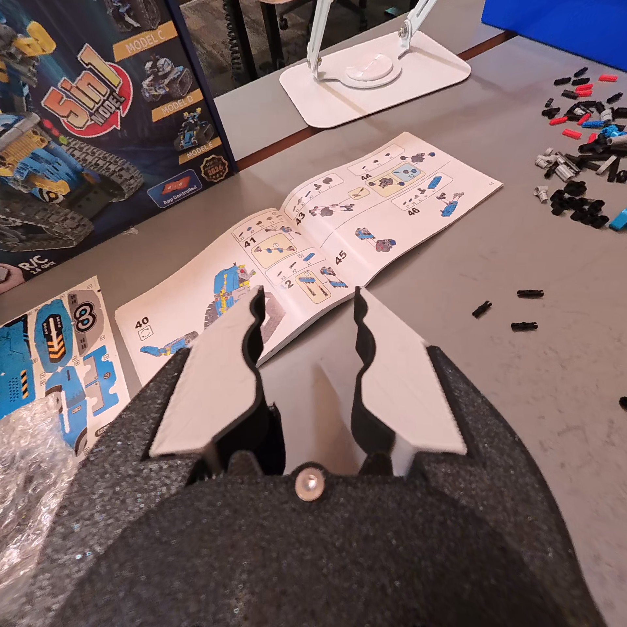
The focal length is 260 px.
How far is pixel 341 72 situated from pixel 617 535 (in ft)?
1.71

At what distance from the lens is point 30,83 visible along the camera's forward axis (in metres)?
0.17

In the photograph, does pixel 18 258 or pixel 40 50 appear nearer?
pixel 40 50

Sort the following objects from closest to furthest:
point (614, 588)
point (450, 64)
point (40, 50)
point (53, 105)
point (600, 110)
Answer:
point (614, 588) → point (40, 50) → point (53, 105) → point (600, 110) → point (450, 64)

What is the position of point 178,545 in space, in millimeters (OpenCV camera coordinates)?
(-22, 38, 43)

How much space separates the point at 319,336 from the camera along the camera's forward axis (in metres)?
0.21

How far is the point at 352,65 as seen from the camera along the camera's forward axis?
367 millimetres

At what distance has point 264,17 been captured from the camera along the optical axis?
1398mm

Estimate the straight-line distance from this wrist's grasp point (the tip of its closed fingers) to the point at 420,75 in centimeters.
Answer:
38.1

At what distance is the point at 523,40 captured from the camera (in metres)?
0.36

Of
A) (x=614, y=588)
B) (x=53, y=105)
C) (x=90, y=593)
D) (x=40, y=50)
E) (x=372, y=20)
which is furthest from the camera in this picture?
(x=372, y=20)

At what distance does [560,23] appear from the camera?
1.058 ft

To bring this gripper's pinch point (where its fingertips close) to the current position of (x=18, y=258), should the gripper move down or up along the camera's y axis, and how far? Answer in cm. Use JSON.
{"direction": "up", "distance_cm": 3.9}

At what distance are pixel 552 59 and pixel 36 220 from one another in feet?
1.99

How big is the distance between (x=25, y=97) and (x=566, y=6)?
0.55 metres

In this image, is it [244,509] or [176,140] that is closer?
[244,509]

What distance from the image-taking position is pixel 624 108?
0.27 meters

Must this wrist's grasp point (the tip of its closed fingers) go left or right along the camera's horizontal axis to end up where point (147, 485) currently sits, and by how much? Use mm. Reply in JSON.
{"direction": "left", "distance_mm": 34}

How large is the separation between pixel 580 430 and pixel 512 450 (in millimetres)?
164

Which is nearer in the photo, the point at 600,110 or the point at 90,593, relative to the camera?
the point at 90,593

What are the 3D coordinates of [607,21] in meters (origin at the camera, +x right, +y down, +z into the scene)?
(0.326, -0.324, 0.292)

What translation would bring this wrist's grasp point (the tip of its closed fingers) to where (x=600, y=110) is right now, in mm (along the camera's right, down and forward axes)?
(303, -200, 126)

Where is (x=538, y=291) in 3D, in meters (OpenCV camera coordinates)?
(0.172, -0.017, 0.201)

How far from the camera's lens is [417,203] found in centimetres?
25.2

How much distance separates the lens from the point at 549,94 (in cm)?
30.3

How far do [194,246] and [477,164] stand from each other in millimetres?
303

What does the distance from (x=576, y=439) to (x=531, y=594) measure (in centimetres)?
18.3
